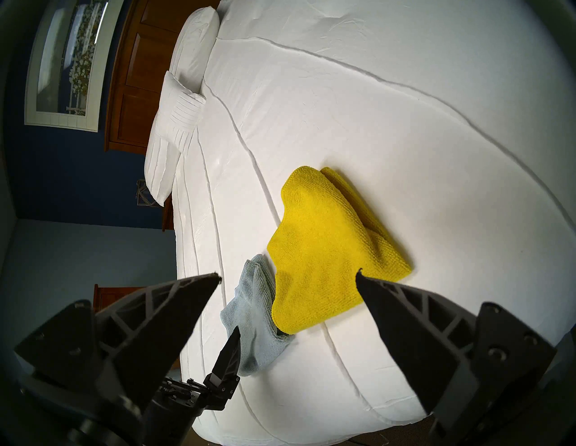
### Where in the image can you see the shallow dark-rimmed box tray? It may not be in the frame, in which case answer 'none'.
none

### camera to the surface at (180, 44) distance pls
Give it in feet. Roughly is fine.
3

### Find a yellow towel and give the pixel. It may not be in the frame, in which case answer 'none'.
(327, 248)

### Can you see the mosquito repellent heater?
No.

